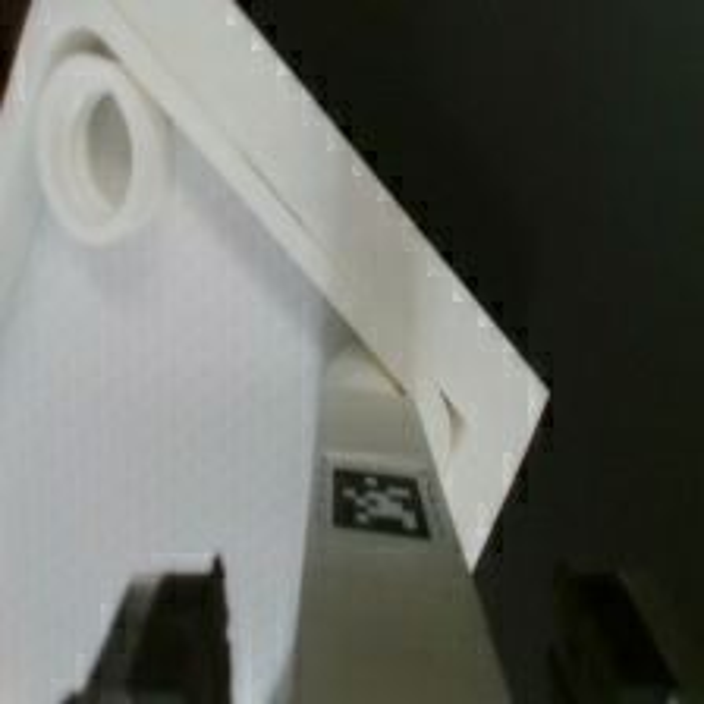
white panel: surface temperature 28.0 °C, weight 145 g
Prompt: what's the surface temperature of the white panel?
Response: 28.0 °C

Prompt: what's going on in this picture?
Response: a pale post with a square black-and-white marker on it is near the corner of a white, raised-edge panel, with dark gripper fingers at the bottom and a dark surface behind.

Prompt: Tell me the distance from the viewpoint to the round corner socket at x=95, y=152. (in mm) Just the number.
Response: 175

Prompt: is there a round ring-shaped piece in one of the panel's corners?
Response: yes, there's a white ring in the corner at the upper left.

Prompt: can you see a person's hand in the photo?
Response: no, none in view

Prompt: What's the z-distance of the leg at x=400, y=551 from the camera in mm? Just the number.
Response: 96

